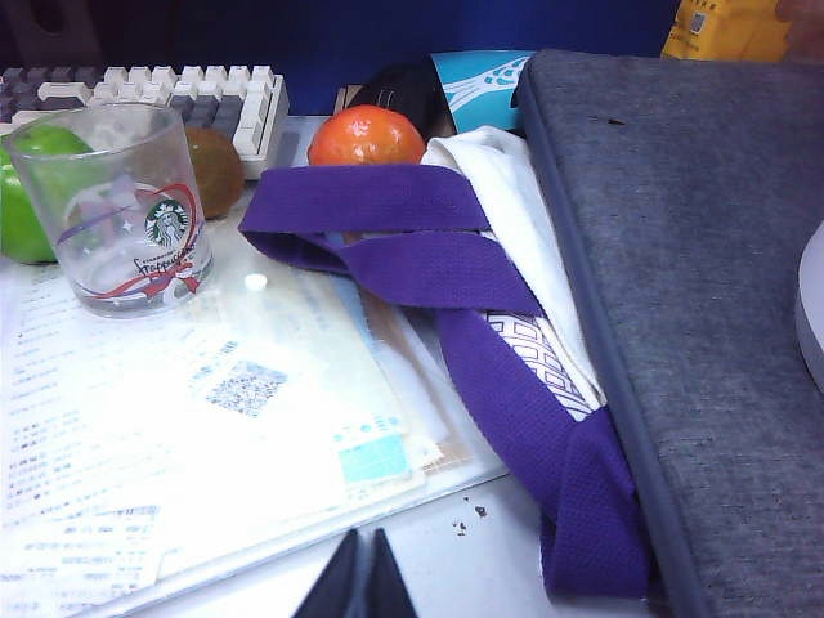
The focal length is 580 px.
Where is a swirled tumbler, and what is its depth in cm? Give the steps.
Location: (121, 205)
Edges: (87, 107), (139, 315)
Span in pixels = √((139 - 87)² + (315 - 107)²) = 214 px
Actual span ≈ 10.9 cm
Depth = focal length × actual span / span in pixels = 580 × 10.9 / 214 = 29.5 cm
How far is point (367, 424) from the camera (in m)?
0.26
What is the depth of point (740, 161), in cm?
31.6
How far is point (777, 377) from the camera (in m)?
0.22
